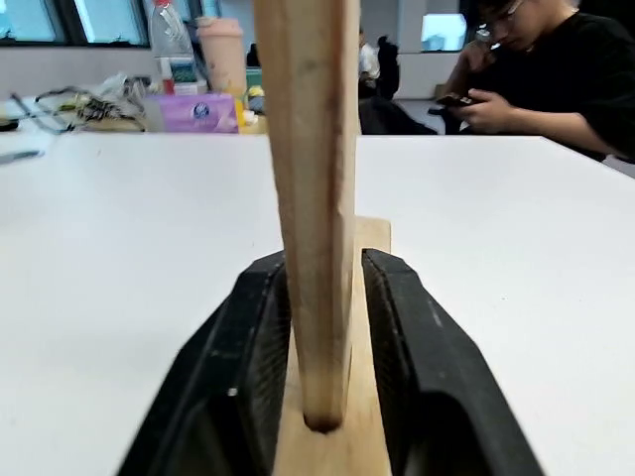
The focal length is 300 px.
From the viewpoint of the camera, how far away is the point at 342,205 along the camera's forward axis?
61 mm

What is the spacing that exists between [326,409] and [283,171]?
6.9cm

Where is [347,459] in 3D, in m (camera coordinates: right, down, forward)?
(0.007, 0.062, 0.089)

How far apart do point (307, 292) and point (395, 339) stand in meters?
0.021

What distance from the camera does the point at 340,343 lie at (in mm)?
78

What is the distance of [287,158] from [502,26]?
3.631 feet

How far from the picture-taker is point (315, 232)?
6.2 cm

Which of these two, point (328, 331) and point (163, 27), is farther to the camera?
point (163, 27)

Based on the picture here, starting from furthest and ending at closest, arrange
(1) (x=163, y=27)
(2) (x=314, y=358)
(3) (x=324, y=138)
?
1. (1) (x=163, y=27)
2. (2) (x=314, y=358)
3. (3) (x=324, y=138)

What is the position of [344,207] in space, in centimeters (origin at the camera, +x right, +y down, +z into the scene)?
(0.4, -0.8, 6.1)

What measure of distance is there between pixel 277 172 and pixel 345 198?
1.5 centimetres

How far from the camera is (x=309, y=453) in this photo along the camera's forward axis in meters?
0.090

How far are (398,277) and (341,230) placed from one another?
23 millimetres

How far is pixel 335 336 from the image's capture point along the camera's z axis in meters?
0.076

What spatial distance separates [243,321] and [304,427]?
0.052 meters

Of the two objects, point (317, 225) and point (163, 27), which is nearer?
point (317, 225)

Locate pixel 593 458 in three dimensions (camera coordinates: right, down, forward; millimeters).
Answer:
(99, 77, 108)

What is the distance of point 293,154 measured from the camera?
0.057m

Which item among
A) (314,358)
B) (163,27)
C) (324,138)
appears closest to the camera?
(324,138)

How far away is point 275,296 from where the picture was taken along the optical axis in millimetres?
73

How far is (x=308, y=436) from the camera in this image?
0.092 metres

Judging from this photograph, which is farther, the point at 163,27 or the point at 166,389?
the point at 163,27

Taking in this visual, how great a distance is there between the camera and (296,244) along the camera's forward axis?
64 mm
